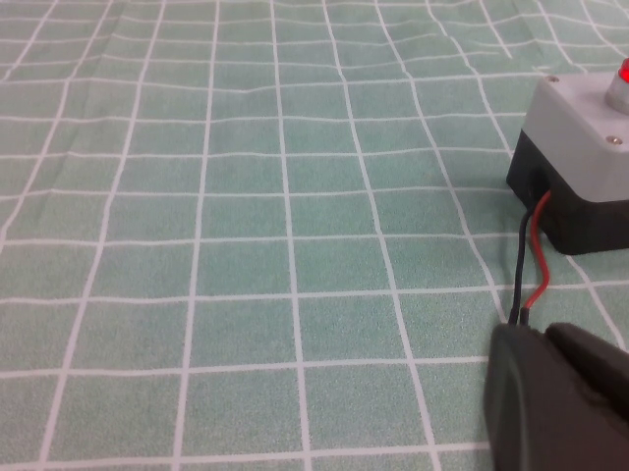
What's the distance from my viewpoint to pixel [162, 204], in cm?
Its depth is about 33.0 cm.
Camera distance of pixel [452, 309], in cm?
Approximately 28.0 cm.
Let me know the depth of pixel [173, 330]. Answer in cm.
Depth: 26.7 cm.
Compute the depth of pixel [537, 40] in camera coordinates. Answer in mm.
It's about 493 mm away.
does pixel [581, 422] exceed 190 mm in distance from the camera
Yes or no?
no
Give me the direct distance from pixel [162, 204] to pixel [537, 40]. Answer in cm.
Best guess: 34.6 cm.
